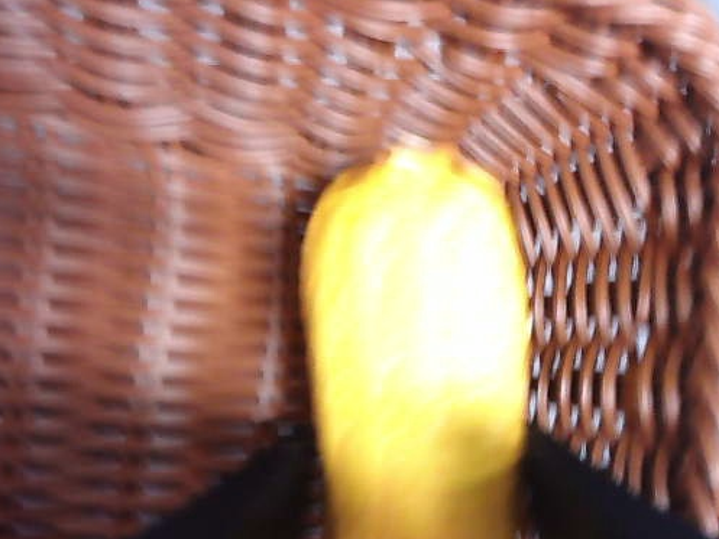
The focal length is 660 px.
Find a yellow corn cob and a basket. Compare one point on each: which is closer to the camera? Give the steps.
Yellow corn cob: at (418, 383), depth ≈ 11.2 cm
Basket: at (117, 253), depth ≈ 13.8 cm
Depths: 11.2 < 13.8
Closer: yellow corn cob
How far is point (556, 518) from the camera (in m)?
0.107
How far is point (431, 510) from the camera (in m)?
0.112
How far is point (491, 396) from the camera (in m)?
0.114
